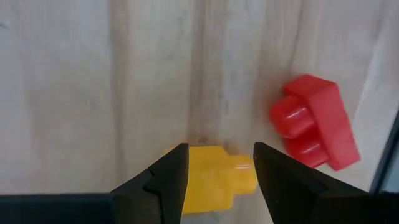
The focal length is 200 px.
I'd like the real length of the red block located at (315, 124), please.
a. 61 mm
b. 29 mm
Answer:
a
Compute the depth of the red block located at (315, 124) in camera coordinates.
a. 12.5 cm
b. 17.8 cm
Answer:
a
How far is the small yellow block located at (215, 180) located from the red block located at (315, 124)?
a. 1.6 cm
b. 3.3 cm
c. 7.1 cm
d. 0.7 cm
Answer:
c
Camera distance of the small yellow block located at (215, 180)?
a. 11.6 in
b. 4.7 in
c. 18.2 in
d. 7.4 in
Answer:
b
